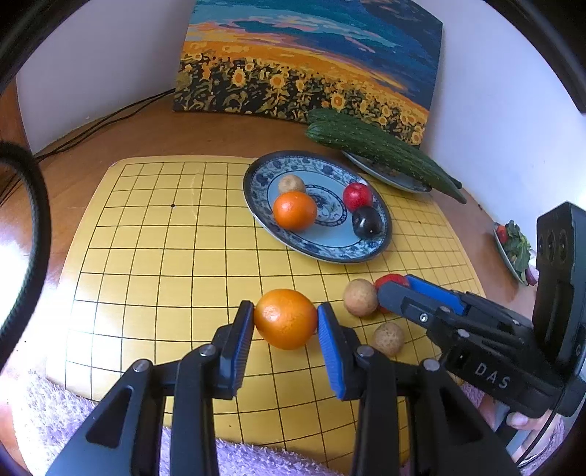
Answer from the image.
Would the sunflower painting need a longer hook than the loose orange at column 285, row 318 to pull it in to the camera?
Yes.

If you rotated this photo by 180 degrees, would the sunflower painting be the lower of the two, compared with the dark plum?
Yes.

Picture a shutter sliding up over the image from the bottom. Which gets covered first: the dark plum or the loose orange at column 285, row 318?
The loose orange.

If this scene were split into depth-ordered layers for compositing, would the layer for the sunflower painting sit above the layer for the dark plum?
No.

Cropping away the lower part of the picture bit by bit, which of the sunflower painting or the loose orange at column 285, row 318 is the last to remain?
The sunflower painting.

